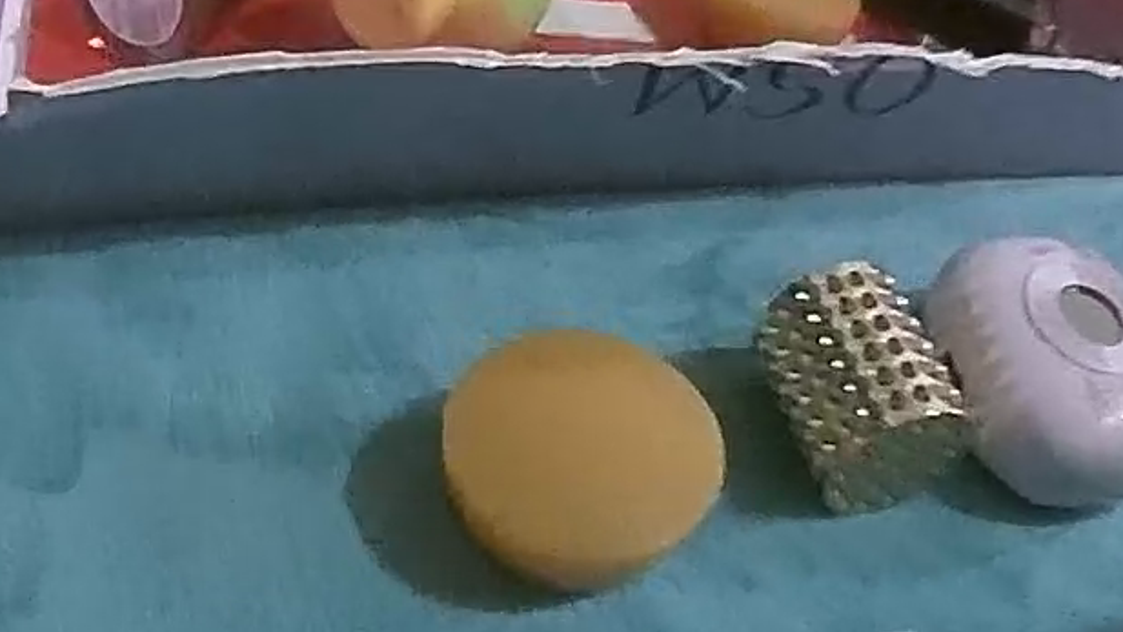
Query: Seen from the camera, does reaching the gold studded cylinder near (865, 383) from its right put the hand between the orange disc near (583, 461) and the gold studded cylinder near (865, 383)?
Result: No.
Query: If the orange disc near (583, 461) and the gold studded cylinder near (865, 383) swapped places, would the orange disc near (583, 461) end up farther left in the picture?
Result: No.
